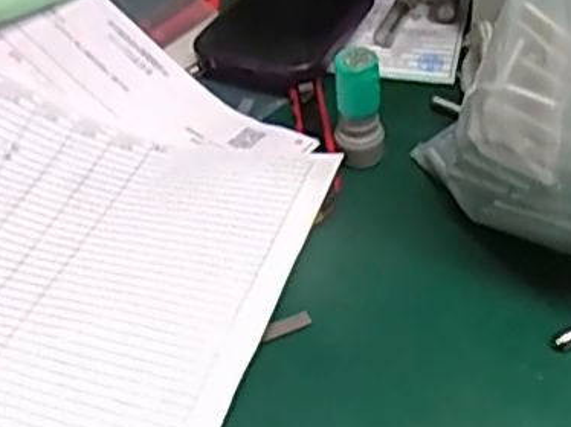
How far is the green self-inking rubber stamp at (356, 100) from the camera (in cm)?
41.5
